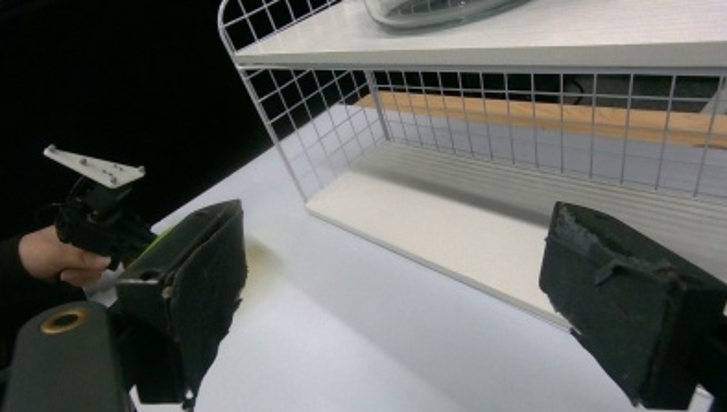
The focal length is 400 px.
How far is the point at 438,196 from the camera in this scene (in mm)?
416

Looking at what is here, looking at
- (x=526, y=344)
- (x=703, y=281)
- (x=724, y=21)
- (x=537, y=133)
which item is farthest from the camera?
(x=537, y=133)

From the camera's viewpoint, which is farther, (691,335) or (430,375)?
(430,375)

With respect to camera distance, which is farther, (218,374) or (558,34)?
(218,374)

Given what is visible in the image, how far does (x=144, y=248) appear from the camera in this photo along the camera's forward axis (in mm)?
426

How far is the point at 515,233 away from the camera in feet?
1.128

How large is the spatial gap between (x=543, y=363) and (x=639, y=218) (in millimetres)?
144

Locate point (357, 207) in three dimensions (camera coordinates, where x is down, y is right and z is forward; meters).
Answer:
(0.002, -0.007, 0.446)

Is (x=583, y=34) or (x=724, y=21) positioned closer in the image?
(x=724, y=21)

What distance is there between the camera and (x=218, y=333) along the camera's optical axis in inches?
3.20

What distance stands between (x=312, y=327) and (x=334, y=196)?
0.570 feet

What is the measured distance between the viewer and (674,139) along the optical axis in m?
0.400

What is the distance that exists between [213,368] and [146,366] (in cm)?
31.4

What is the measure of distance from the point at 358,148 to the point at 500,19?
0.372m

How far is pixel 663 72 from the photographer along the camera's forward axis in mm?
153

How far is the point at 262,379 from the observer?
32.0 cm

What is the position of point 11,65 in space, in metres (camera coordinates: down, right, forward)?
(-0.300, -0.752, 0.832)

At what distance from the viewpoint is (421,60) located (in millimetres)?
223

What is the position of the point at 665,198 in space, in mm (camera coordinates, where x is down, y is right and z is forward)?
(-6, 242, 325)

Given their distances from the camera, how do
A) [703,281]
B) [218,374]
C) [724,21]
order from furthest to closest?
[218,374] > [724,21] > [703,281]

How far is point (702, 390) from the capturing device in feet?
0.754

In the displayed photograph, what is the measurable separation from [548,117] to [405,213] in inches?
9.58

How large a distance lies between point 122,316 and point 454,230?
0.330 meters
